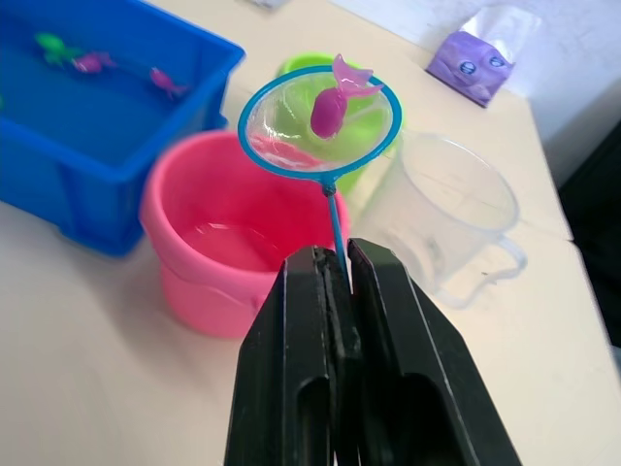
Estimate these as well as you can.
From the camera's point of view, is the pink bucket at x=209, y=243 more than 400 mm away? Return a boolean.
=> False
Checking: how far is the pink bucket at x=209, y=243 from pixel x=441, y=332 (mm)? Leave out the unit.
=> 228
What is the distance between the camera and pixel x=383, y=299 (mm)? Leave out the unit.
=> 65
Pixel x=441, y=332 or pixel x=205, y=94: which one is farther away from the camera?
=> pixel x=205, y=94
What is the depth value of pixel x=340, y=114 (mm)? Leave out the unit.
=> 171
